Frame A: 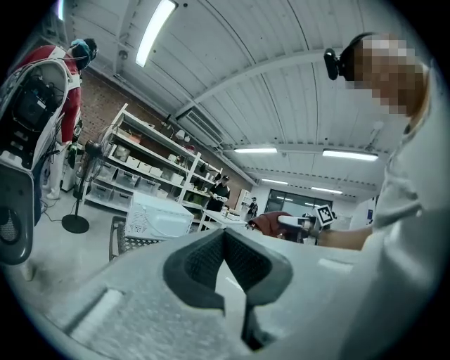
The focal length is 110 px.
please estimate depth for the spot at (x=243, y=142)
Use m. The spot at (x=243, y=142) is at a depth of 3.1 m.
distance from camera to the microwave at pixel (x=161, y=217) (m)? In camera coordinates, the microwave at pixel (x=161, y=217) has a depth of 0.6 m.
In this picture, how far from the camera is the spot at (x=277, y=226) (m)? The estimated depth of the spot at (x=277, y=226) from the camera is 0.3 m.
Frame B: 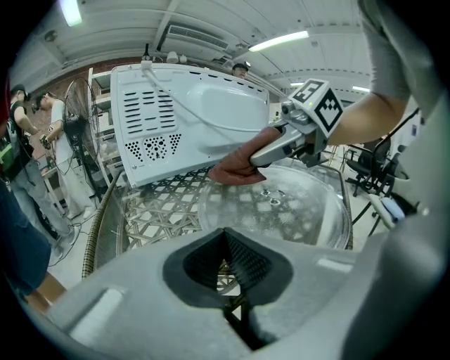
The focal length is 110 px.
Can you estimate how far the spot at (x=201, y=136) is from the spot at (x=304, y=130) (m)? From the spot at (x=304, y=130) to the spot at (x=201, y=136) it is 0.2 m.
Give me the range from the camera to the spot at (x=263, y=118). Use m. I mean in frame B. From where the picture was taken, the spot at (x=263, y=118) is about 0.3 m away.
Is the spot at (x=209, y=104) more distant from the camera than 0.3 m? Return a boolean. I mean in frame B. False
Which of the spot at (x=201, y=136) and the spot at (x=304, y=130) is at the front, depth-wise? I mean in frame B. Of the spot at (x=201, y=136) and the spot at (x=304, y=130), the one in front from the camera's view is the spot at (x=304, y=130).
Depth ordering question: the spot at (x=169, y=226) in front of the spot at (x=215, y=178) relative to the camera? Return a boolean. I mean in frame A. True
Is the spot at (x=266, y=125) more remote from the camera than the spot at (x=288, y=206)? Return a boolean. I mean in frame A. False
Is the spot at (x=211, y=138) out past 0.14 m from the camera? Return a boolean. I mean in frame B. True
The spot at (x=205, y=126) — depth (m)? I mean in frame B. Seen from the camera, the spot at (x=205, y=126) lies at a depth of 0.2 m.
